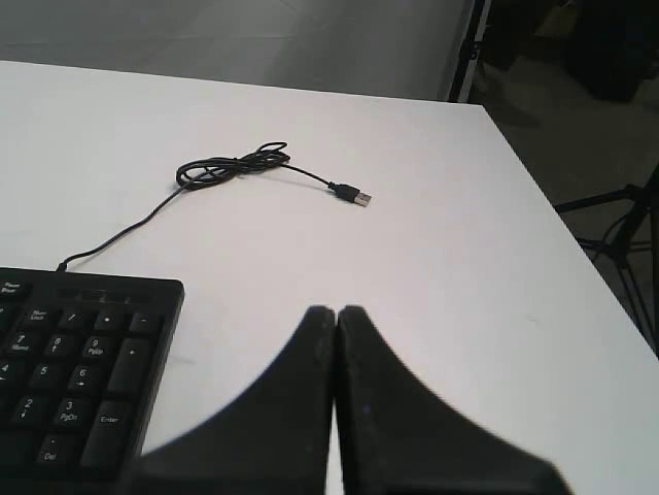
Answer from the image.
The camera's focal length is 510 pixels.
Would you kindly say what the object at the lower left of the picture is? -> It is a black computer keyboard, only partly in view.
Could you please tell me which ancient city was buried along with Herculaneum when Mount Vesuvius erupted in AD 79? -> Pompeii was buried along with Herculaneum in that eruption.
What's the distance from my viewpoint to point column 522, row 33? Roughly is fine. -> Looks like 107 inches.
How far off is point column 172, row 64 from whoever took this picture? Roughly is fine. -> About 41 inches.
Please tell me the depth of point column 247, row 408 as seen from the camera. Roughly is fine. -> I'd say 3 inches.
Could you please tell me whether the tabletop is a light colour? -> Yes, the tabletop is white.
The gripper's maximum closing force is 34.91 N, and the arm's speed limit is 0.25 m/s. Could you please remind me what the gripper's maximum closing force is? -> The gripper's maximum closing force is 34.91 N.
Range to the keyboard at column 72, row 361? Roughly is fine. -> Looks like 10 inches.
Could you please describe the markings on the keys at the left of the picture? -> The keys are marked with small white numbers, symbols and words.
